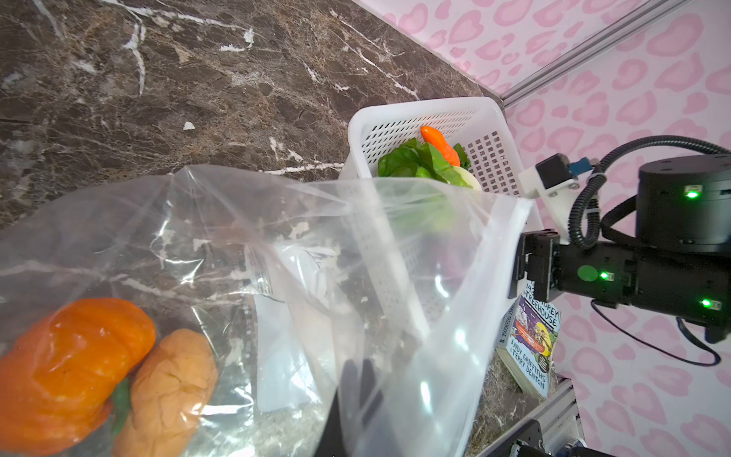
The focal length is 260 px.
Please report the distance between the lens and the spot at pixel 522,93. Use centimeters. Tell me briefly.
Looks like 72.5 cm.

Identify whichever of the spot at pixel 185,34 and the spot at pixel 636,430 lies farther from the camera. Tell me briefly.
The spot at pixel 636,430, I'd say.

How far apart, point to point, are the spot at pixel 522,93 and the spot at pixel 320,100? Use centimeters. Tell me briefly.
I'd say 66.4 cm.

Which object, the spot at pixel 257,117 or the spot at pixel 320,100, has more distance to the camera? Tell me briefly.
The spot at pixel 320,100 is the more distant one.

How far off is the spot at pixel 132,64 from whoever took this picture? Use centimeters. Tell me briefly.
It's roughly 24.3 cm from the lens.

